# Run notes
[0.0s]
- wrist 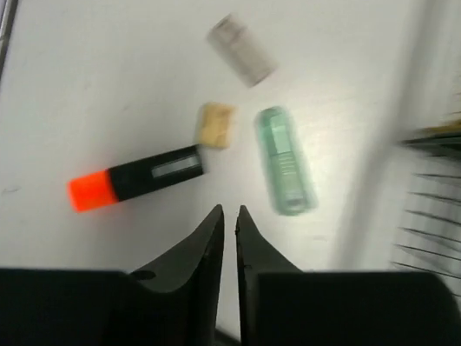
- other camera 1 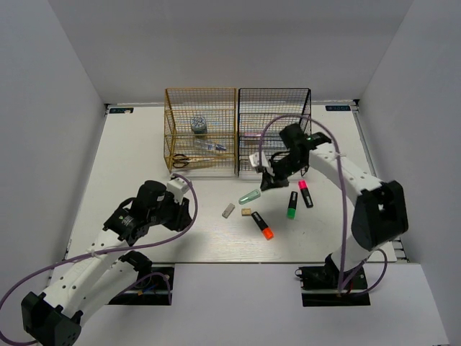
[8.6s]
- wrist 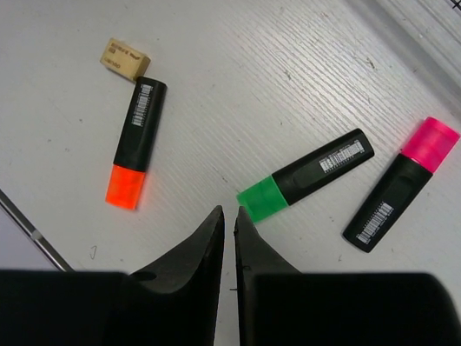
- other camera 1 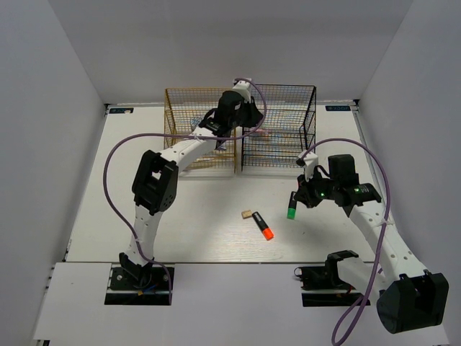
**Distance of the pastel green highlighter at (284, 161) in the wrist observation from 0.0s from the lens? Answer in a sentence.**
It's 10.9 inches away.

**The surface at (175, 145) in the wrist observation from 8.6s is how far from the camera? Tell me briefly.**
Somewhere near 11.0 inches.

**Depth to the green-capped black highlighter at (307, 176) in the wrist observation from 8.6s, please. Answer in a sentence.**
It's 9.7 inches away.

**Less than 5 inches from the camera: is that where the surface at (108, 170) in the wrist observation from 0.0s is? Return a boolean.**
false

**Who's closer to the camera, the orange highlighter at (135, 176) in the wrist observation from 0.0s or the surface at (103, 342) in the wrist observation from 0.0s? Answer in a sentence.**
It looks like the surface at (103, 342) in the wrist observation from 0.0s is nearer.

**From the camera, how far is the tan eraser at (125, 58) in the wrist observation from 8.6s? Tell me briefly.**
Estimated at 10.7 inches.

